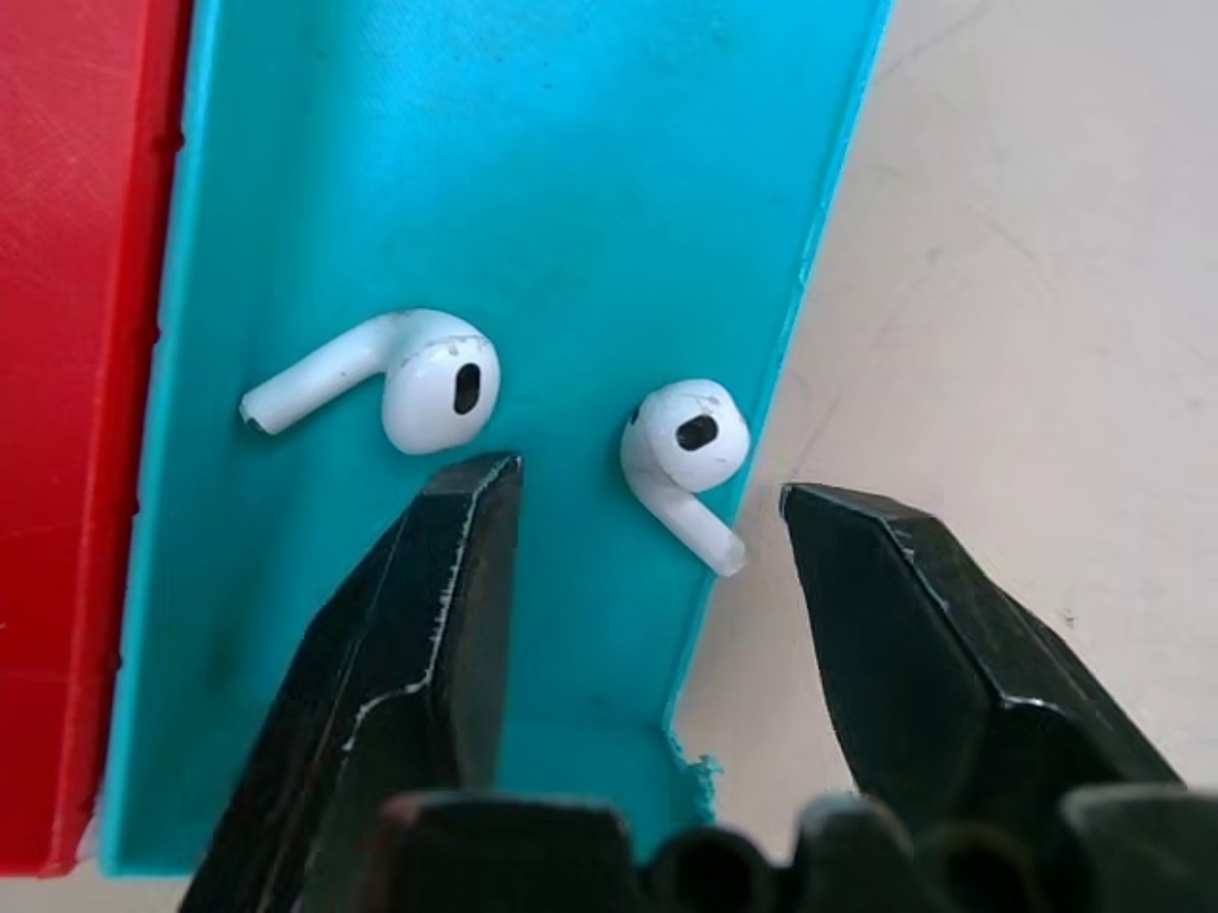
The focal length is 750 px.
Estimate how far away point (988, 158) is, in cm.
11.5
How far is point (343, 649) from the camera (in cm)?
6.4
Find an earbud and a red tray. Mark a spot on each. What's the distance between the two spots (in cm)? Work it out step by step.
Earbud: at (687, 436), depth ≈ 10.1 cm
Red tray: at (90, 71), depth ≈ 7.9 cm
Offset across the image ≈ 7.7 cm
Depth offset = 10.1 - 7.9 = 2.2 cm
Straight-line distance = √(offset across the image² + depth offset²) = √(7.7² + 2.2²) = 8.0 cm
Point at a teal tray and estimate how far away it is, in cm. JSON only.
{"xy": [590, 179], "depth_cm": 10.2}
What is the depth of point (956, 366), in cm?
12.3
